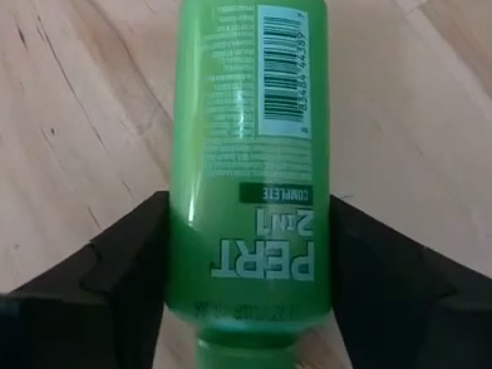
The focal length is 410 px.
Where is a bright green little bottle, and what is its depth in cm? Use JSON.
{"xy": [247, 108], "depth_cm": 8.6}
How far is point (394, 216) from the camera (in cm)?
10.2
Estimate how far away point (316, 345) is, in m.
0.096
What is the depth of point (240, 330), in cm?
8.0
